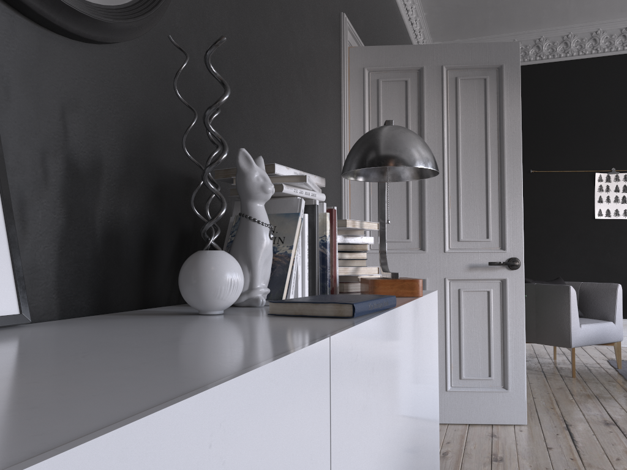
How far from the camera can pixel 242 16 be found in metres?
2.01

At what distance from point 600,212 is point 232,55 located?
5987 mm

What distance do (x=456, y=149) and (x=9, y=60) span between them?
2807 mm

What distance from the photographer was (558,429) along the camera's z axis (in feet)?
10.6

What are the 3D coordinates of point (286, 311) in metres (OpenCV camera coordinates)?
(-0.05, 0.13, 1.09)

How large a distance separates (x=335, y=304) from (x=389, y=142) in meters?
0.81

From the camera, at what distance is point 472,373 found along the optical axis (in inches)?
132

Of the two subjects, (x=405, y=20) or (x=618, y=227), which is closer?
(x=405, y=20)

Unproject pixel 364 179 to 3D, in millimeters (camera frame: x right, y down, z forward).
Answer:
(184, -243, 1976)

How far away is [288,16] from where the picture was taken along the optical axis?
2475mm

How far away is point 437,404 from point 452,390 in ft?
4.37

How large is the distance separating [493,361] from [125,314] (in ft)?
8.97

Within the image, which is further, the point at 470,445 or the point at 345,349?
the point at 470,445

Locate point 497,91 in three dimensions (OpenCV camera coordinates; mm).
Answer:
(1155, -970, 3408)

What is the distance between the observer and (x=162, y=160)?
152 centimetres

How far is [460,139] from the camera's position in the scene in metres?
3.42

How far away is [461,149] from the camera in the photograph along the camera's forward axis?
341 cm

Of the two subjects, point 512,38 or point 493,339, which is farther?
point 512,38

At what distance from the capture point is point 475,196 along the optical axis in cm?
340

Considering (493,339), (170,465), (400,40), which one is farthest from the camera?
(400,40)

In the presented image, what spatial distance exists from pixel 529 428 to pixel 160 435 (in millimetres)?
3349

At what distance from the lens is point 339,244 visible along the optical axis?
2.05m

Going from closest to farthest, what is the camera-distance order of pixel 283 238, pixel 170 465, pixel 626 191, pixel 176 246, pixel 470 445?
pixel 170 465 → pixel 283 238 → pixel 176 246 → pixel 470 445 → pixel 626 191
